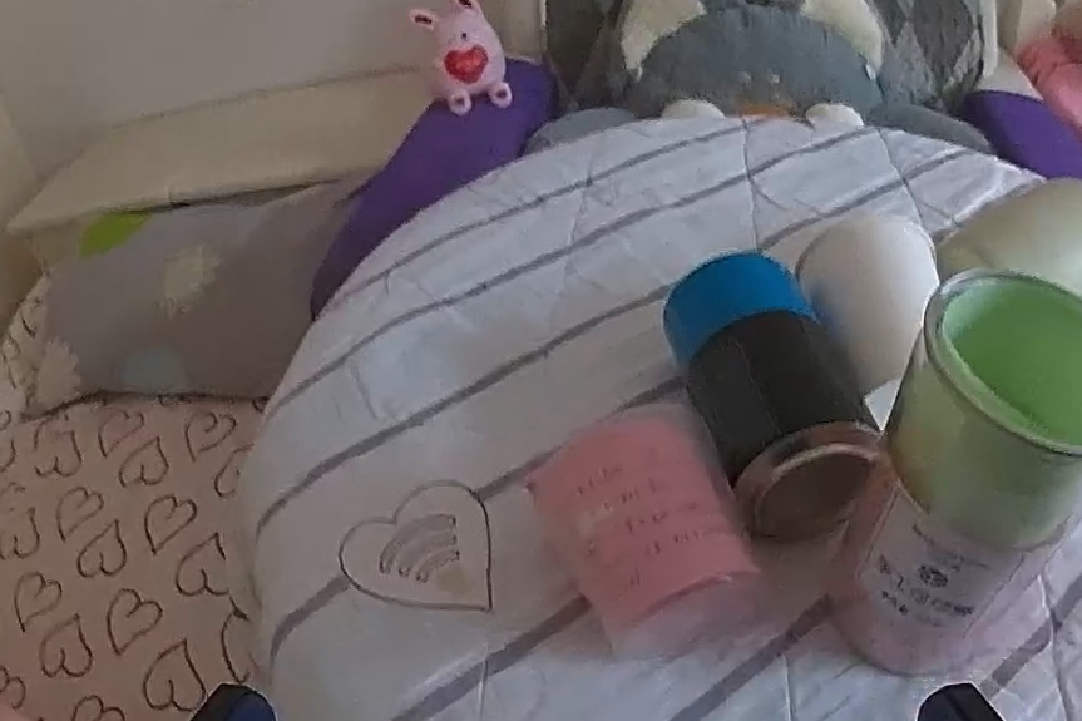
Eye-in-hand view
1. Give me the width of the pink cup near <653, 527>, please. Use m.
Approx. 0.059 meters.
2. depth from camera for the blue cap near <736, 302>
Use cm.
Approx. 30.7 centimeters.
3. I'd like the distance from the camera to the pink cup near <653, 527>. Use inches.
Approx. 9.6 inches.
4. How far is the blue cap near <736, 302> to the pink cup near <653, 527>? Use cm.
Approx. 11.4 centimeters.
